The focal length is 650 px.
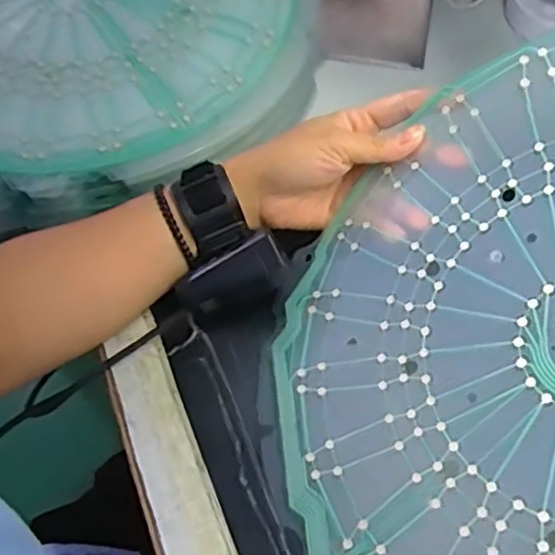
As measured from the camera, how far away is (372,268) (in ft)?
1.320

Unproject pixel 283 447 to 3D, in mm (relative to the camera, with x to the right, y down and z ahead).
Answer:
(4, 100, 384)

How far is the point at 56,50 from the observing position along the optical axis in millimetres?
488

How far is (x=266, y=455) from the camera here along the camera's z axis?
384 mm

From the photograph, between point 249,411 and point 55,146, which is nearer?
point 249,411

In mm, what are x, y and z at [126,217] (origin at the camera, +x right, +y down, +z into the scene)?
(-95, -38, 416)

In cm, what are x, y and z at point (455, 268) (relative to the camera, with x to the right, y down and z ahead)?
(10.2, -0.5, 37.0)

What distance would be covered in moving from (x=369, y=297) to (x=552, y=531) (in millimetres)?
160

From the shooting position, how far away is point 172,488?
14.96 inches

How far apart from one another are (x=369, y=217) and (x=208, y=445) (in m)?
0.174

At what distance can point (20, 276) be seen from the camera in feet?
1.304

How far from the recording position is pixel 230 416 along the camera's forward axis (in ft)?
1.312

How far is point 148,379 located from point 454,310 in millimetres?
198

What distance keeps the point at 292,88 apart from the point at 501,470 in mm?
315

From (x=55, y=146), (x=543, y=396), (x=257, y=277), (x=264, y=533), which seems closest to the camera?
(x=543, y=396)

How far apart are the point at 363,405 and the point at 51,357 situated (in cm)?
20.0

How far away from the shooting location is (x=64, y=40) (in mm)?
494

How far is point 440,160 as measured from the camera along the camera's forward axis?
0.401 meters

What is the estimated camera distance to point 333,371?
39.2 cm

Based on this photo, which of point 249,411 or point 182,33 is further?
point 182,33

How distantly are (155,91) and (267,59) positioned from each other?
0.086 metres

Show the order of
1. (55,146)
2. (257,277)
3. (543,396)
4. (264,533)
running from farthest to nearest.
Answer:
(55,146), (257,277), (264,533), (543,396)
